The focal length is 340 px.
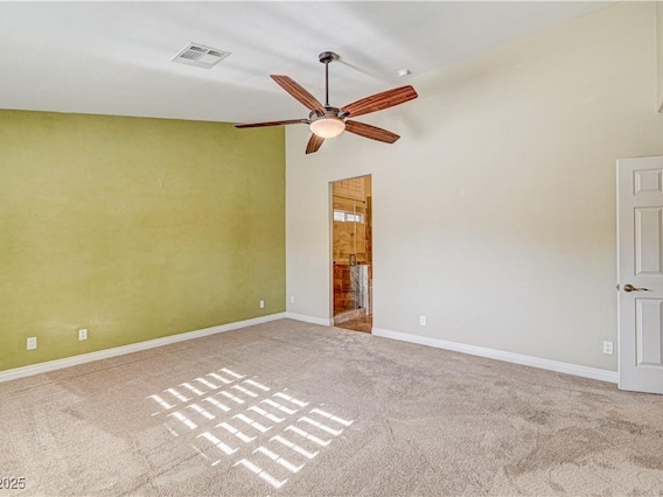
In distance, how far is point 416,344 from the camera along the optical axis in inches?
174

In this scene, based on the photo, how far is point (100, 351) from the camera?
4.04 meters

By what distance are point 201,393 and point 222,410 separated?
43cm

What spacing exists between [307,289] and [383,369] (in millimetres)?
2512

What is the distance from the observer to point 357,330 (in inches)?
206

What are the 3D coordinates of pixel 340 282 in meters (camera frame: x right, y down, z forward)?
(0.17, 0.67, 6.62)

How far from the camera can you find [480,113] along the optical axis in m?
3.91

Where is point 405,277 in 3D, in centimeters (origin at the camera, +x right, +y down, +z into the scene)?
(101, 39, 461)

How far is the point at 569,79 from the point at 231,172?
445 cm

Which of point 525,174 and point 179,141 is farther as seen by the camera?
point 179,141

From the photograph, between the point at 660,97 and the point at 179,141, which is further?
the point at 179,141

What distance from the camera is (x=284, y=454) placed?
2158mm

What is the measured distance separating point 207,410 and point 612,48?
4864mm

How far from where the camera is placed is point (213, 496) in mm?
1796

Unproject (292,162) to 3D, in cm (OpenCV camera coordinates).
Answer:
(-71, -155, 607)

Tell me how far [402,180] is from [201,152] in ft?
9.69

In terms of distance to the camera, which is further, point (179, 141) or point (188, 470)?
point (179, 141)

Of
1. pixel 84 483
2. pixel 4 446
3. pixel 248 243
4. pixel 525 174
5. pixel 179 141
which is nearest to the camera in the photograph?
pixel 84 483

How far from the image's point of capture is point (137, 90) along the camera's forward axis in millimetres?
3435

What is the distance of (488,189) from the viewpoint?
12.7ft

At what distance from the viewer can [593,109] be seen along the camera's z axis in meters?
3.24

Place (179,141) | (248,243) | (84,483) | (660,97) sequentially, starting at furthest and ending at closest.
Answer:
(248,243)
(179,141)
(660,97)
(84,483)

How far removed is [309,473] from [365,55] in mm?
3574
